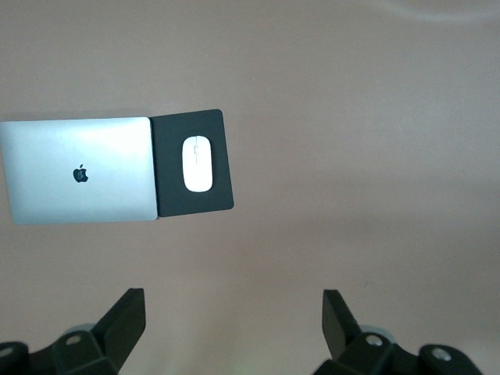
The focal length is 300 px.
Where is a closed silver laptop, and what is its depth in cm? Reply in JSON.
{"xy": [79, 170], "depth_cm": 61.2}
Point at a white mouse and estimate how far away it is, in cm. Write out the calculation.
Pixel: (198, 163)
Edge pixels: (195, 136), (198, 191)
Apparent span = √((198 − 195)² + (191 − 136)²) = 55 px
Real span ≈ 11.3 cm
Depth = focal length × real span ÷ apparent span = 300 × 11.3 ÷ 55 = 61.6 cm
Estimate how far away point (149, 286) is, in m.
0.661
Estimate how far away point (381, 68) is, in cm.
61.0
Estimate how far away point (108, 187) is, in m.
0.619
